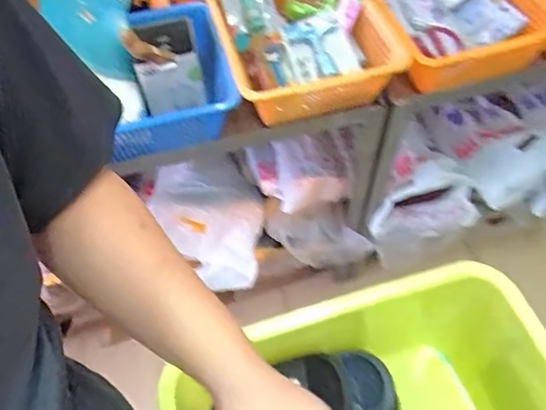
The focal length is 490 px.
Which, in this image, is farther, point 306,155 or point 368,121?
point 306,155

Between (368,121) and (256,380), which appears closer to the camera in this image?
(256,380)

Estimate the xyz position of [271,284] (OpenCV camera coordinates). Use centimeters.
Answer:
(-0.4, 24.2, 149.5)

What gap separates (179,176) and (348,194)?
414 mm

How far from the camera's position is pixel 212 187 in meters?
1.19

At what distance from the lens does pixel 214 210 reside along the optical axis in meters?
1.17

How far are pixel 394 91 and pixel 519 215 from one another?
28.86 inches

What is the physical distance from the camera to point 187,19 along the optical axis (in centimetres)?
84.2

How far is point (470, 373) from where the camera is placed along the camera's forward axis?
2.776 ft

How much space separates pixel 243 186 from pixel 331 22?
0.50 meters

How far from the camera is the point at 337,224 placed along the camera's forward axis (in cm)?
123.3

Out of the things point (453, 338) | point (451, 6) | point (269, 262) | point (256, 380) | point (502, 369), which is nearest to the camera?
point (256, 380)

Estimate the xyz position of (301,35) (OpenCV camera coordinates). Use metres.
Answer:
(0.055, -0.321, 0.912)

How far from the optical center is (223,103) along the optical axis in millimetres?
804

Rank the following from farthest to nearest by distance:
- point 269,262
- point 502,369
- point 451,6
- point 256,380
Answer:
point 269,262 → point 451,6 → point 502,369 → point 256,380

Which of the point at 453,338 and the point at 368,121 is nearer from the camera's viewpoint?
the point at 453,338

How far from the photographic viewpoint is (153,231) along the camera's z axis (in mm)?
405

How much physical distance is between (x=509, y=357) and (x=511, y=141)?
0.69 meters

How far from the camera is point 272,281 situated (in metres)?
1.49

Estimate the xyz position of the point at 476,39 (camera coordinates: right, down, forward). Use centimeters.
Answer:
(39.1, -31.9, 92.9)

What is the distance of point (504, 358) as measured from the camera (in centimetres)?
75.0

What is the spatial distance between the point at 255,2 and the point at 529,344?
746 millimetres

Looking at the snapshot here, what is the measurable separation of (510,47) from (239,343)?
2.221 feet
